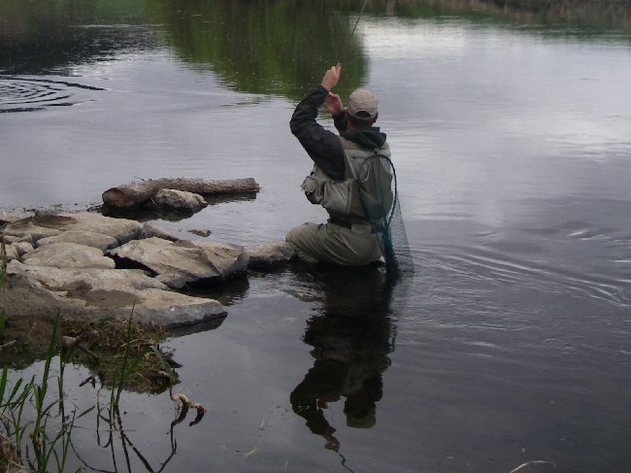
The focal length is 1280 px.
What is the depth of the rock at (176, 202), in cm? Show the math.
Endpoints: (153, 197), (206, 207)
Physical span ≈ 35.9 cm
Span in the image = √((206 − 153)² + (207 − 197)²) = 54 px
Depth = focal length × physical span ÷ span in the image = 1280 × 35.9 ÷ 54 = 851.0 cm
